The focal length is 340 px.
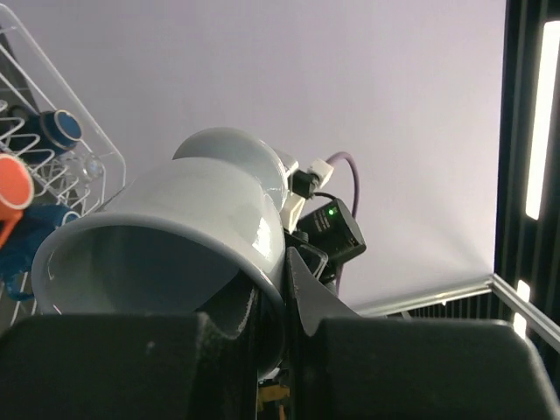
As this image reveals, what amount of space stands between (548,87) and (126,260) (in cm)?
260.9

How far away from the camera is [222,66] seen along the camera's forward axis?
0.665 m

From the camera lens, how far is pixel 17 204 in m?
0.342

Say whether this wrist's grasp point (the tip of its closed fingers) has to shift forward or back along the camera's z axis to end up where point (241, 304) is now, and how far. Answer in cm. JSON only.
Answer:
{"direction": "back", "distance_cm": 6.4}

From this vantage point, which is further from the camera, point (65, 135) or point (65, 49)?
point (65, 49)

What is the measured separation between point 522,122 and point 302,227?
254.0 cm

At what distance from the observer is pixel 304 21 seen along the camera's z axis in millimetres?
646

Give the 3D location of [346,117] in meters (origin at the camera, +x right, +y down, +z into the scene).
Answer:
(0.137, -0.198, 0.721)

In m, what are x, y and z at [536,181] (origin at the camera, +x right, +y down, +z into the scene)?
(1.639, -0.194, 2.174)

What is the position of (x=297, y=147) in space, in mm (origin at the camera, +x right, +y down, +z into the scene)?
(36, -138, 736)

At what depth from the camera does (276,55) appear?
2.183ft

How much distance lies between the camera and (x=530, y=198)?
7.342 feet

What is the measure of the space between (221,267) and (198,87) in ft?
2.003

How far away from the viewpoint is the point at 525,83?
2.172 meters

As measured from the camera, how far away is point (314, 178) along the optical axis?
12.92 inches

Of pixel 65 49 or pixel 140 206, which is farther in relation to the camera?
pixel 65 49

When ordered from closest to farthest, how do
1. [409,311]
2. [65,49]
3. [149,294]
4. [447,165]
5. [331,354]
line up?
[331,354] < [149,294] < [65,49] < [447,165] < [409,311]

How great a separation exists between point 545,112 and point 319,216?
7.745 ft

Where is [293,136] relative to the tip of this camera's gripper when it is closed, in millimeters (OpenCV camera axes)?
(30, -177, 578)

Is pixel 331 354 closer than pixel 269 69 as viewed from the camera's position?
Yes

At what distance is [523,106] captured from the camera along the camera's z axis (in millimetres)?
2217

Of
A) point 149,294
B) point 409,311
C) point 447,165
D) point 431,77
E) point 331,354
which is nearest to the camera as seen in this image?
point 331,354

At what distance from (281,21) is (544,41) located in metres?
2.155

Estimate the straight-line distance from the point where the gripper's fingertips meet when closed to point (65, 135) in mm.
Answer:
490

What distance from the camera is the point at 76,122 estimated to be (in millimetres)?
538

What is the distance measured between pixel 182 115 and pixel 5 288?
419mm

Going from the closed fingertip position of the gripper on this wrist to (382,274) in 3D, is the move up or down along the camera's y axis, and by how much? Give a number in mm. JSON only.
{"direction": "down", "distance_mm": 141}
